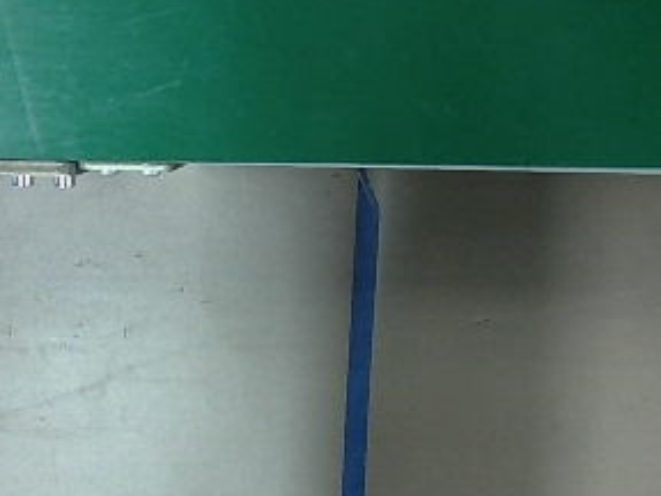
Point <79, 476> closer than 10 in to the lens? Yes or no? No
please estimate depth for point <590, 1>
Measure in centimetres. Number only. 37.1
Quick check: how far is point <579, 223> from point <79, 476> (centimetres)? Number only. 24.2
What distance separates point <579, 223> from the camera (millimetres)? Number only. 454
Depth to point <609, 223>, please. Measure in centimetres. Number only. 45.4
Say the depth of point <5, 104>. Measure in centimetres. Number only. 36.8
